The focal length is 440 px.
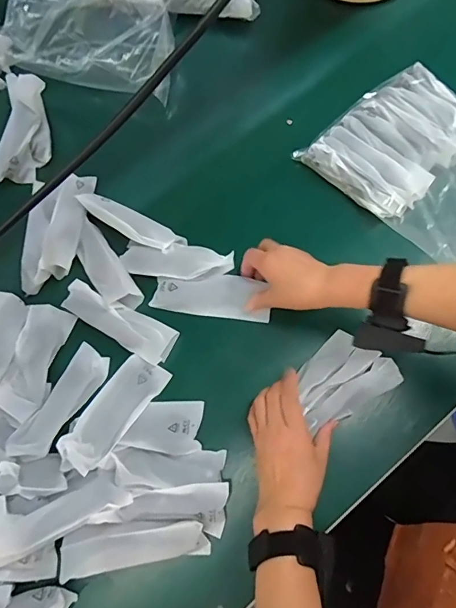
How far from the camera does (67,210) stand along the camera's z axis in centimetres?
59.4

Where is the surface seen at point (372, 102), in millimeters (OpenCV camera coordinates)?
(205, -287, 612)

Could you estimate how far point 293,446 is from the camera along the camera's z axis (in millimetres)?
453

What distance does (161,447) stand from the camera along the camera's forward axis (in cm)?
51.4

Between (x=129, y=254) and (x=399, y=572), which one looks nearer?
(x=399, y=572)

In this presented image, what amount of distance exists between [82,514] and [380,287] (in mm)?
388

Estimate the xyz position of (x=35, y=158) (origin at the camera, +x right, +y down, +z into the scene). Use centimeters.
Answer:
(-28.1, -21.4, 65.2)

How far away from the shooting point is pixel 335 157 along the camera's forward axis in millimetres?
585

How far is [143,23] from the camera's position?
65.9cm

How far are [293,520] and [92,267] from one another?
1.264ft

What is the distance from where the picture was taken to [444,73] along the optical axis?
0.720 m

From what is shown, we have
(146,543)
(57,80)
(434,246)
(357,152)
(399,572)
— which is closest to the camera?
(399,572)

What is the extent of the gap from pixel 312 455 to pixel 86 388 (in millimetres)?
273

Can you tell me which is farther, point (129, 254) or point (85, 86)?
point (85, 86)

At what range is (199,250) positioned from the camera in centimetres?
57.3

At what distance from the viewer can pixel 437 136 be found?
0.575 meters

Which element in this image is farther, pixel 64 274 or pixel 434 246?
pixel 64 274

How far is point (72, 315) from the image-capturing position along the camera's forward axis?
0.586 m

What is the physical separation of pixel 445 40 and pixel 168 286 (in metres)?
0.618

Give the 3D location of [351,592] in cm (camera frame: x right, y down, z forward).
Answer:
(14.1, 32.8, 50.5)

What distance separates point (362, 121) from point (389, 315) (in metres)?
0.312

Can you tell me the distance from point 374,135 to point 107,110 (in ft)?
1.389

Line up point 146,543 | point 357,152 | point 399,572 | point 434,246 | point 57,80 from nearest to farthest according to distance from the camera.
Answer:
point 399,572 → point 146,543 → point 434,246 → point 357,152 → point 57,80
